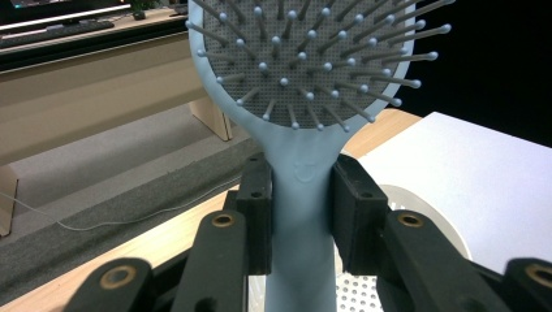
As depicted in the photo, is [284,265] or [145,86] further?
[145,86]

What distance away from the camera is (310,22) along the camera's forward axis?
79mm

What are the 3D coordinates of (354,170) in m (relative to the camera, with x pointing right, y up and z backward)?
(0.026, -0.005, -0.092)

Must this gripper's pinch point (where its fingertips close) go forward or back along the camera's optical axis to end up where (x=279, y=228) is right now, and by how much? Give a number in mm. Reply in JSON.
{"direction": "back", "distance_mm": 19}

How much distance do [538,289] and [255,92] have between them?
77 millimetres

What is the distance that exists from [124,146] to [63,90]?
73.1cm

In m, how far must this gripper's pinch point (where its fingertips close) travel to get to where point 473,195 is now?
0.347

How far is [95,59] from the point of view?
1199 mm

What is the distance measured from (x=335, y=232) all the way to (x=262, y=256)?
0.027m

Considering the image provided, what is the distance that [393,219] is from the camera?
7.2 centimetres

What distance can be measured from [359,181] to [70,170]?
2046 millimetres

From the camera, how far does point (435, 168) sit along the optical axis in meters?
0.408

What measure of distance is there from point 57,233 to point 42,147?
39.7 centimetres

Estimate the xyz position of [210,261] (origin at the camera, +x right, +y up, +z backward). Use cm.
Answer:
(-1.3, -2.1, -5.7)

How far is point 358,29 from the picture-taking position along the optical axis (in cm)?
8.0

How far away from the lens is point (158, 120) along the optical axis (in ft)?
7.011

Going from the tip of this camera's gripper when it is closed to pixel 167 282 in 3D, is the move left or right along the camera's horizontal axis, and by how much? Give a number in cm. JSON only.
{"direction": "left", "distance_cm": 3.5}

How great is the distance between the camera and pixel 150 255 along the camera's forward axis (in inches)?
14.03

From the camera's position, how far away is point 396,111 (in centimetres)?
58.4

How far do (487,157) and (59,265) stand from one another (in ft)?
4.822

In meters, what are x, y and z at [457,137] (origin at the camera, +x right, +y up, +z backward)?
(0.298, 0.032, -0.461)

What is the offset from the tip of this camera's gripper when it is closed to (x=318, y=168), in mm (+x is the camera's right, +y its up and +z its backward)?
(4, 4, 22)

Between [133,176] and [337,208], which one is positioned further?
[133,176]

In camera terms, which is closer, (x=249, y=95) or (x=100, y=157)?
(x=249, y=95)

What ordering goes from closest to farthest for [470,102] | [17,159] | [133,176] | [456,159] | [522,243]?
[522,243], [456,159], [470,102], [17,159], [133,176]

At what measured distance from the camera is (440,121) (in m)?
0.504

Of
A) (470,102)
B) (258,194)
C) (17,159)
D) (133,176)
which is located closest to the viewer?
(258,194)
